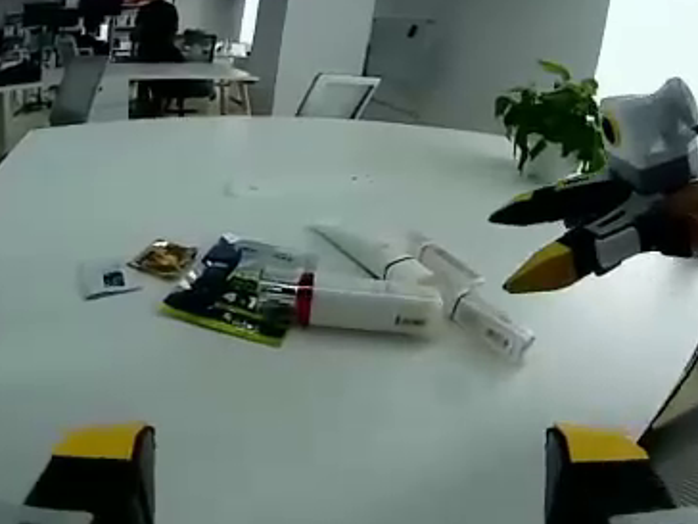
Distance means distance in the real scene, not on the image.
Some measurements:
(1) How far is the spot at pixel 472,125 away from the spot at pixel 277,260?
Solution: 290.7 cm
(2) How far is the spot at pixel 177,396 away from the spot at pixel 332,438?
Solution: 11.6 cm
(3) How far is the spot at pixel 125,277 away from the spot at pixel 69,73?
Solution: 202.1 cm
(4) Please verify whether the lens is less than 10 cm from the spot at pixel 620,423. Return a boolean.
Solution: false
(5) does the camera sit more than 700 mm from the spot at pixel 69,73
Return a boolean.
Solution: true
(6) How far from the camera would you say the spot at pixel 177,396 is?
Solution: 26.5 cm
